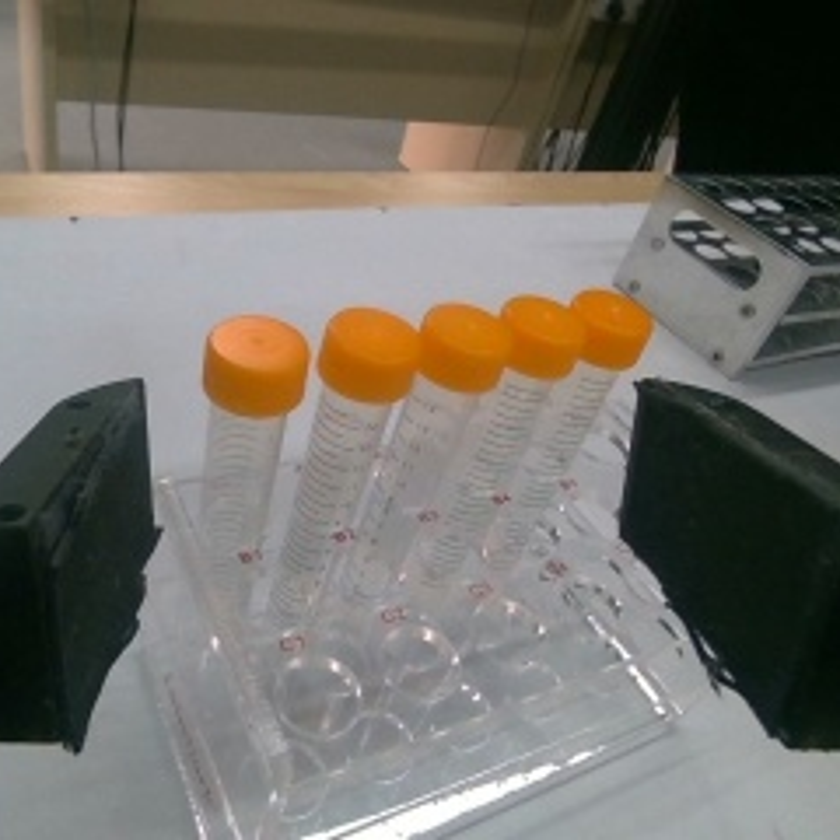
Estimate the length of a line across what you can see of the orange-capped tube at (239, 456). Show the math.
Actual span: about 6.1 cm
Edges: (216, 597), (263, 318)
Span in the image = sqrt((263 - 216)^2 + (597 - 318)^2) = 283 px
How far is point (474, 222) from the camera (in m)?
0.52
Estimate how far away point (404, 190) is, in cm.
58.8
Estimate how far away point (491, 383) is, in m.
0.17
